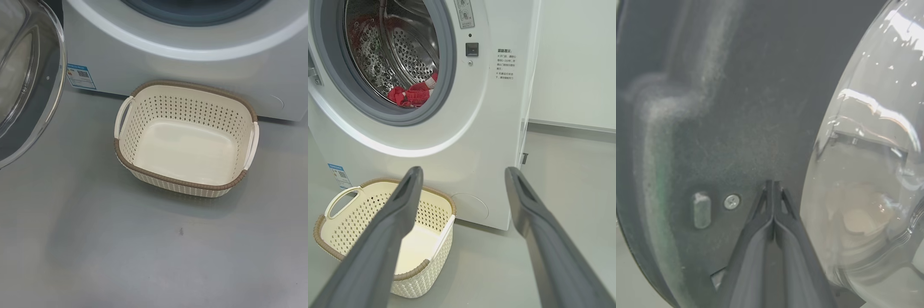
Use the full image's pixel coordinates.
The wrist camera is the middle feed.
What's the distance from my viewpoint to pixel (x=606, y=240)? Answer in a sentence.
Its depth is about 22.4 inches.

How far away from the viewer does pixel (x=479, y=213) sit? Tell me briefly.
Roughly 22.2 inches.

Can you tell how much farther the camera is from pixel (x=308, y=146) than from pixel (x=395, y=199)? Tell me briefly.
37.8 inches more distance.

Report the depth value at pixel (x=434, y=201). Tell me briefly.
Close to 21.7 inches.

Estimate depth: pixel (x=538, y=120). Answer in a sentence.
That's 40.5 inches.

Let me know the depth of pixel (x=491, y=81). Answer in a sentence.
The depth is 14.5 inches.

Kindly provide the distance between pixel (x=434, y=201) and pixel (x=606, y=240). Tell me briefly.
Roughly 19.3 inches in a straight line.

